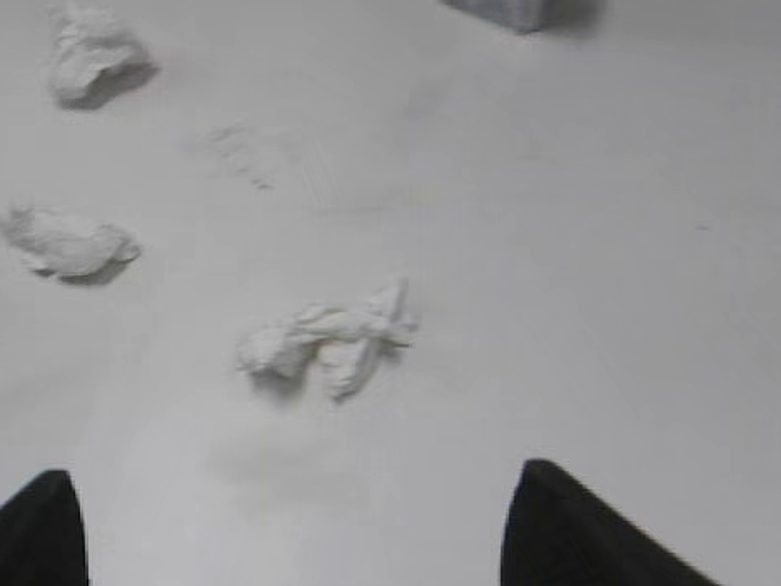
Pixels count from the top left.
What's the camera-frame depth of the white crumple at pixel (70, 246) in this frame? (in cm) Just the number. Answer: 39.8
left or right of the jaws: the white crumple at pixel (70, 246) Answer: left
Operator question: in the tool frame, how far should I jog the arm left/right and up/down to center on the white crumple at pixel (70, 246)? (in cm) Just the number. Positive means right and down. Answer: (-10.5, 4.0)
